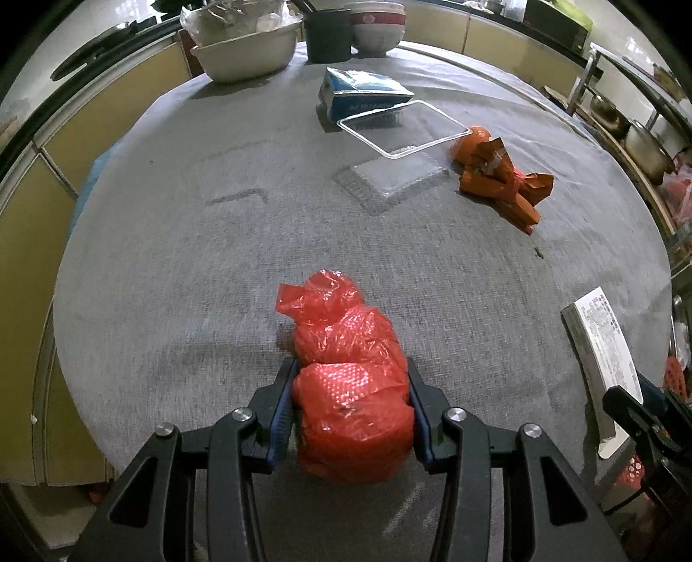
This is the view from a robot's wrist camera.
### Of the two, the spot at (184, 342) and the spot at (277, 506), which is closest to the camera?
That's the spot at (277, 506).

### What's the depth to the spot at (158, 396), in centimetres? A rough figure will do.
I'd say 12 centimeters.

### Checking: how far is the spot at (365, 292) from my camera right now, in centimetres? A rough figure will do.
Looks like 15 centimeters.

### Between the spot at (440, 425) and the spot at (215, 231), which is at greater depth?
The spot at (215, 231) is the more distant one.

### In the actual world, the spot at (329, 437) is how far from the spot at (365, 292), in centimetres? A rough figure will do.
Around 9 centimeters, point to point.

